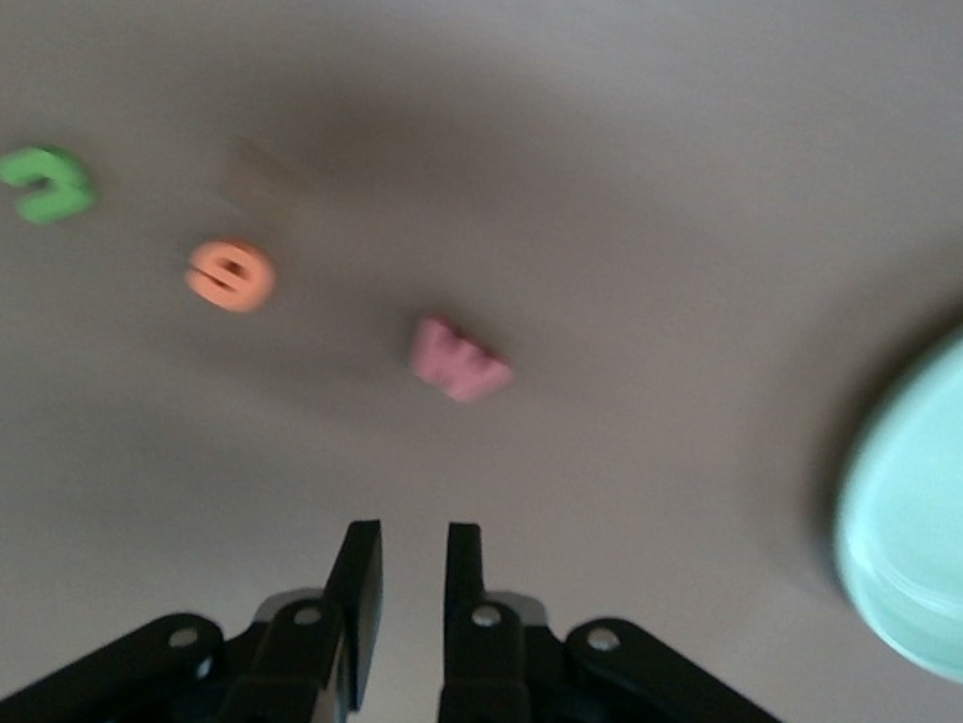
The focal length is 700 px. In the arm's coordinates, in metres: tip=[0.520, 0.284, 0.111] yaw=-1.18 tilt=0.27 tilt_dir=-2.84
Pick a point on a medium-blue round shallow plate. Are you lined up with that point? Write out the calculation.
Medium-blue round shallow plate: pixel (933, 512)
Spot straight below the gripper: (438, 360)
Gap right in the picture ≈ 0.209 m
Gap up in the picture ≈ -0.071 m
Picture right, in the arm's axes = (cos(yaw), sin(yaw)) = (cos(-1.18), sin(-1.18)) = (0.381, -0.925)
Picture up, in the arm's axes = (-sin(yaw), cos(yaw)) = (0.925, 0.381)
Move = gap right × picture right + gap up × picture up = 0.209 × (0.381, -0.925) + (-0.071) × (0.925, 0.381) = (0.014, -0.220) m
Goal = tip + move = (0.520, 0.284) + (0.014, -0.220) = (0.534, 0.064) m
Distance to move = √(0.014² + (-0.220)²) = 0.220 m
Lined up (within 0.02 m)? 0.220 ≥ 0.02, so no
